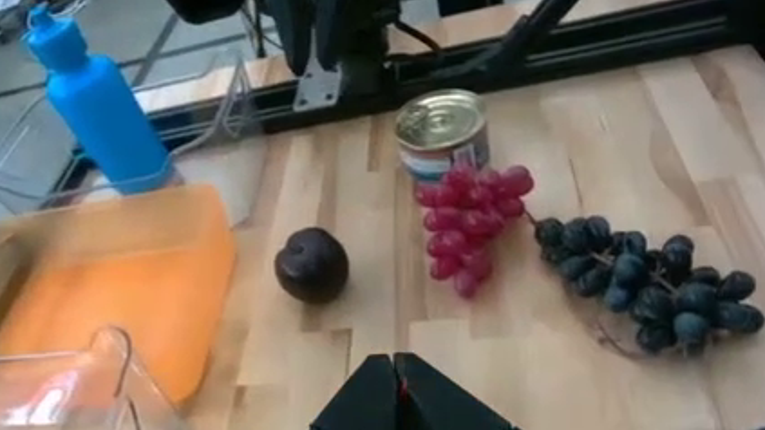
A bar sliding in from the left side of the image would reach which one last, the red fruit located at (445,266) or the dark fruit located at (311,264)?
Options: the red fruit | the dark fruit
the red fruit
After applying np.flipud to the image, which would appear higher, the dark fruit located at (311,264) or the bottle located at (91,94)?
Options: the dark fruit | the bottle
the dark fruit
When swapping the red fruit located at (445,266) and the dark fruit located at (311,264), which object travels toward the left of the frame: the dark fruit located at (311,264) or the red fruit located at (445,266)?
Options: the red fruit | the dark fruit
the red fruit
